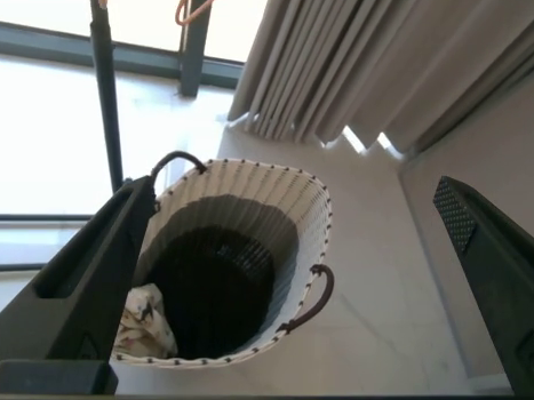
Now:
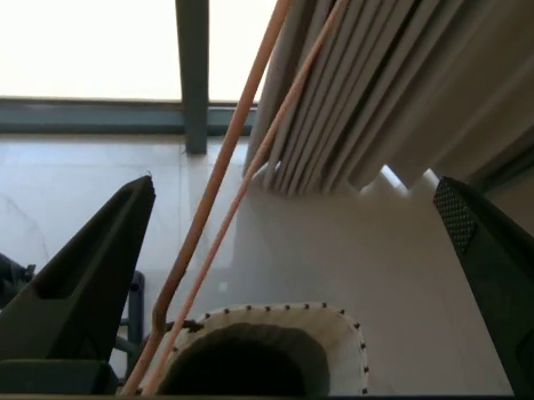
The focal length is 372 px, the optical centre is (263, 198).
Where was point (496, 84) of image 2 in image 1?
[438, 50]
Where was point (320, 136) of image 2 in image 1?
[297, 83]
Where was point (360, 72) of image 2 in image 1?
[334, 23]
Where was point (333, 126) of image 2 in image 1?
[308, 73]
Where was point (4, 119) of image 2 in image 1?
[15, 42]
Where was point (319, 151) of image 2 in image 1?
[295, 98]
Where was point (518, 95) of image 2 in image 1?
[454, 63]
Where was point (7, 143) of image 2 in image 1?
[15, 65]
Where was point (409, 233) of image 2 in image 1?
[365, 185]
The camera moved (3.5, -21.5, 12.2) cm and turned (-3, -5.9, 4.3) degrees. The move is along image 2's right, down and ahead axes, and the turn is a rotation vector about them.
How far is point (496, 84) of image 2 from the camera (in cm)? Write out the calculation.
In image 1: (438, 50)
Lens distortion: small
With the camera's turn undone = (438, 50) rotated by (3, 5.9, -4.3) degrees = (479, 2)
Disparity in y = 2 − 84 = -82 px
Pixels from centre = 2 − 198 = -196 px
Depth = (focal length × move down − pixels from centre × move ahead) / disparity = (372 × (-21.5) − (-196) × 12.2) / (-82) = (-7998 − (-2391.2)) / (-82) = -5606.8 / (-82) = 68.4 cm
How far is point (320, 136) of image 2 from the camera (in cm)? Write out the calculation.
In image 1: (297, 83)
Lens distortion: small
With the camera's turn undone = (297, 83) rotated by (3, 5.9, -4.3) degrees = (327, 56)
Disparity in y = 56 − 136 = -80 px
Pixels from centre = 56 − 198 = -142 px
Depth = (focal length × move down − pixels from centre × move ahead) / disparity = (372 × (-21.5) − (-142) × 12.2) / (-80) = (-7998 − (-1732.4)) / (-80) = -6265.6 / (-80) = 78.3 cm
